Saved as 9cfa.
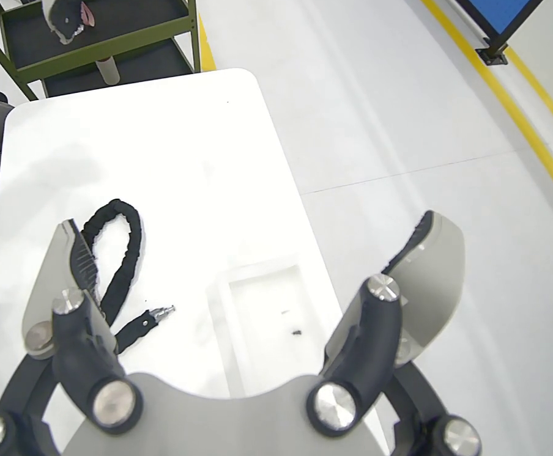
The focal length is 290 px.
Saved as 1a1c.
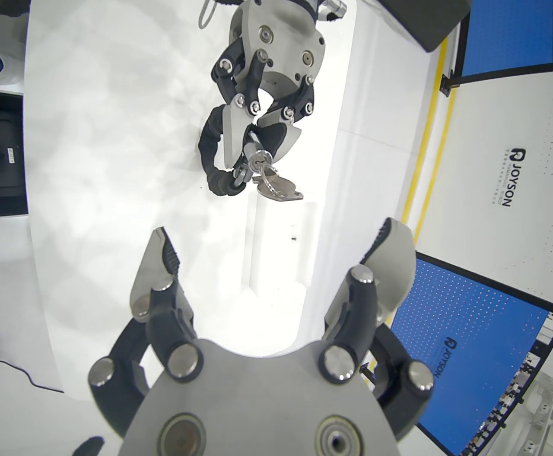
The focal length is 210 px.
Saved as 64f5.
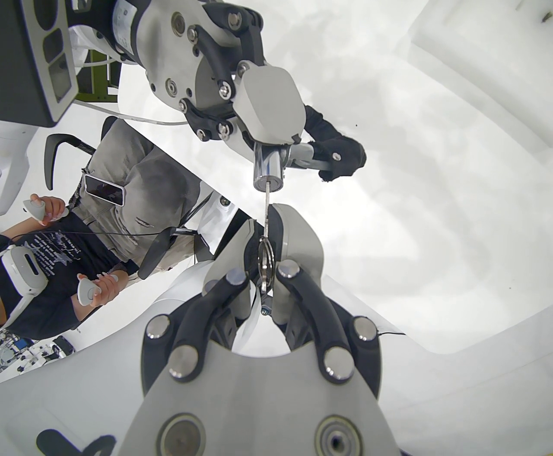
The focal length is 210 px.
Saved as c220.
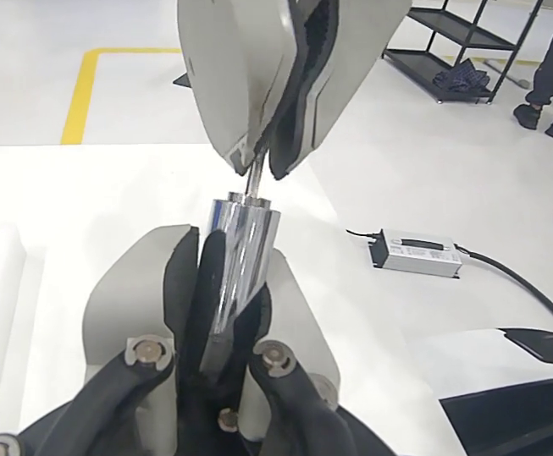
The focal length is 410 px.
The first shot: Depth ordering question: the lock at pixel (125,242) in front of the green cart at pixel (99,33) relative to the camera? Yes
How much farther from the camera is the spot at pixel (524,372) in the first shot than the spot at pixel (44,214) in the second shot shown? 89.1cm
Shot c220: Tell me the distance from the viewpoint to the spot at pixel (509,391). 74.1cm
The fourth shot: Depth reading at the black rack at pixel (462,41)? 247.5cm
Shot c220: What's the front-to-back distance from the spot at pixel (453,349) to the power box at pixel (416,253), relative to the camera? 65.9cm
